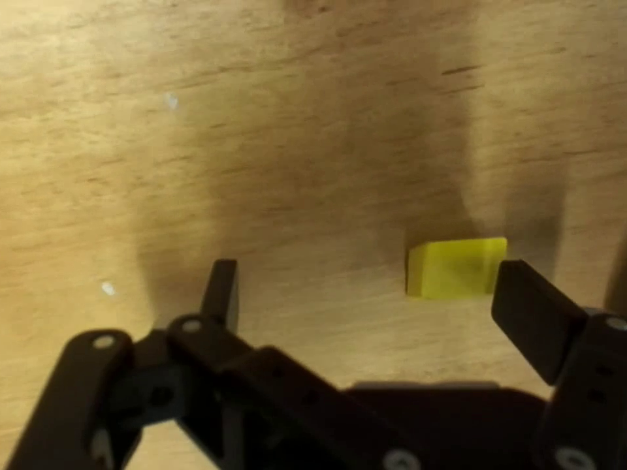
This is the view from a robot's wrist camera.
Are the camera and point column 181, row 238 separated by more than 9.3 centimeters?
Yes
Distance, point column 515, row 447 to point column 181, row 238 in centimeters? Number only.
12.3
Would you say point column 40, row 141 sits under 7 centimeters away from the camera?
No
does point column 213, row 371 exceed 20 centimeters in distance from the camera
No
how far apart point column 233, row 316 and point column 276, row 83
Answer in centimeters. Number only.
7.4
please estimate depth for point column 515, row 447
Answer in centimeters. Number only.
8.2
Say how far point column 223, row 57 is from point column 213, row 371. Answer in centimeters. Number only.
9.8
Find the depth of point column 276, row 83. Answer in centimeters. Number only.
15.2
